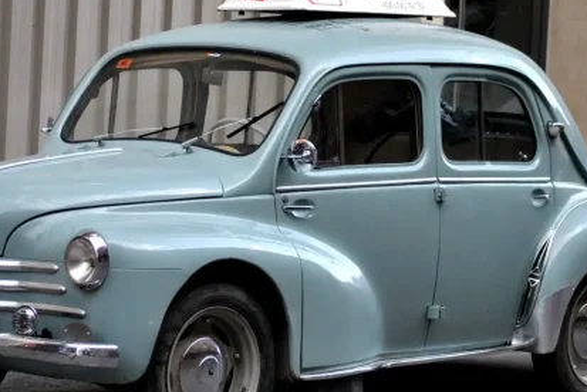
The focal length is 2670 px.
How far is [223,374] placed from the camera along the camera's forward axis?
1022 cm

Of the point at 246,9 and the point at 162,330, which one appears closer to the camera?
the point at 162,330

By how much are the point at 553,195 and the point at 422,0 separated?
126 centimetres

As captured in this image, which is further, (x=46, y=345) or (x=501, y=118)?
(x=501, y=118)

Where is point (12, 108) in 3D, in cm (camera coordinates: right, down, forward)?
(-188, -59, 1784)

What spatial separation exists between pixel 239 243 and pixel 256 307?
0.98 feet

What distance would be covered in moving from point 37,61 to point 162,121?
21.8 feet

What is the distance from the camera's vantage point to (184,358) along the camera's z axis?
10.0 metres

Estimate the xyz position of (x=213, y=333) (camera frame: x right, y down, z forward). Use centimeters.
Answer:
(-31, 53, 1024)

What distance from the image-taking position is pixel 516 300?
11.8m

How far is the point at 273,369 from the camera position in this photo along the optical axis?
34.0ft

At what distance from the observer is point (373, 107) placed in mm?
11278

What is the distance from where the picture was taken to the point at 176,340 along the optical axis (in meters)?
9.89

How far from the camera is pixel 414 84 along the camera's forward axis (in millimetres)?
11458

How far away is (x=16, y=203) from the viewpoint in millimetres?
9998

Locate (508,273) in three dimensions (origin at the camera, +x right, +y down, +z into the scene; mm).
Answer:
(943, 340, 11739)

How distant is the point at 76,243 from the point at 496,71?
296 cm

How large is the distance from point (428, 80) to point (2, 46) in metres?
6.75

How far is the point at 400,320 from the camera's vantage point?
11.2 meters

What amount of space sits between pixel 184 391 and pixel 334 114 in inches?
63.7

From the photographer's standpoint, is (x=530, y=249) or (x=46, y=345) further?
(x=530, y=249)
